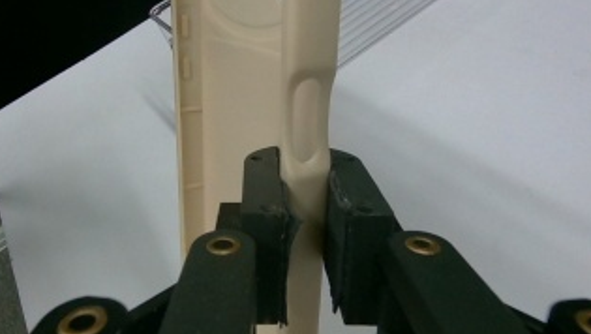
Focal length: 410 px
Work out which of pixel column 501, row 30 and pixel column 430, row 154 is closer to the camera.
pixel column 430, row 154
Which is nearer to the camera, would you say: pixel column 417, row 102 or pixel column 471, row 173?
pixel column 471, row 173
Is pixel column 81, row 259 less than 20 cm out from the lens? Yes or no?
no
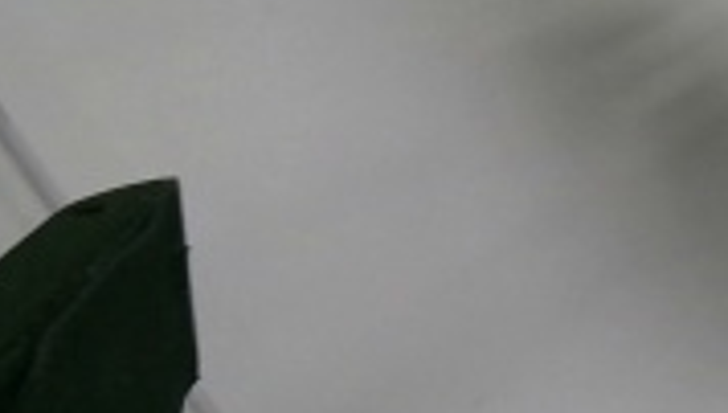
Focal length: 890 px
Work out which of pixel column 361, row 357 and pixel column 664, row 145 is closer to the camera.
pixel column 361, row 357
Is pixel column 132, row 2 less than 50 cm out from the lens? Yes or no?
yes
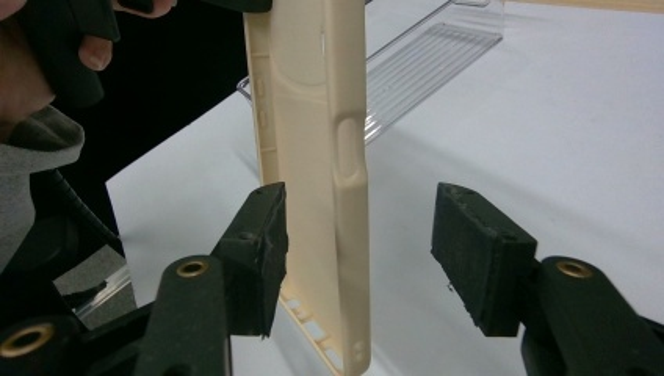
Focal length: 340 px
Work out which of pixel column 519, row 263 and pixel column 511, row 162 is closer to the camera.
pixel column 519, row 263
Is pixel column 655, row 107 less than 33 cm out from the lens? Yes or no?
yes
